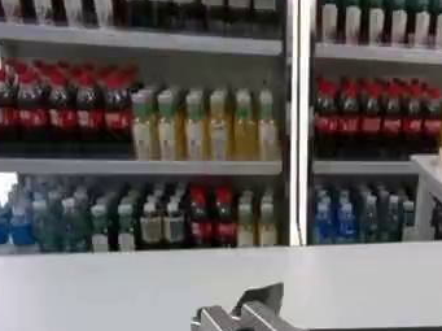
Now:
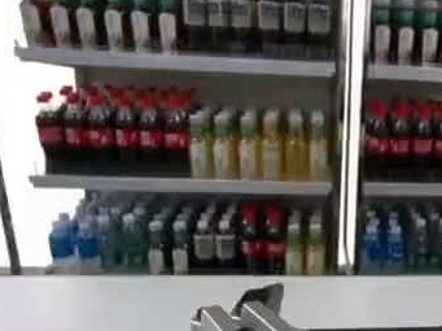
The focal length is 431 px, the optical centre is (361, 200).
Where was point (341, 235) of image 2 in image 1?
[292, 213]
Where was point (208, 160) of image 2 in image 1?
[152, 140]
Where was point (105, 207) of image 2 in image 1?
[41, 191]
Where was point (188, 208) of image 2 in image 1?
[134, 191]
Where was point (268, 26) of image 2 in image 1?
[212, 2]
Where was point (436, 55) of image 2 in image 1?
[383, 34]
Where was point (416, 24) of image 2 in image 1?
[363, 3]
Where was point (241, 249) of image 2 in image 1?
[191, 231]
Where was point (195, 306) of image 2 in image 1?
[142, 279]
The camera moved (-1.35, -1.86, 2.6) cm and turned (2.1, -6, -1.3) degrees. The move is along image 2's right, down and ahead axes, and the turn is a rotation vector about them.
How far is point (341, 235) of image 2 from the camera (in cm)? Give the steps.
In image 1: (292, 213)
Lens distortion: small
With the camera's turn undone = (292, 213) rotated by (-2.1, 6, 1.3) degrees = (337, 228)
Disparity in y = 228 - 235 = -7 px, too small to triangulate
Depth by eye ≈ 127.0 cm
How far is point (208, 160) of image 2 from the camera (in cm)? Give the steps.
In image 1: (152, 140)
Lens distortion: small
With the camera's turn undone = (152, 140) rotated by (-2.1, 6, 1.3) degrees = (207, 154)
Disparity in y = 154 - 160 = -6 px, too small to triangulate
Depth by eye ≈ 130.7 cm
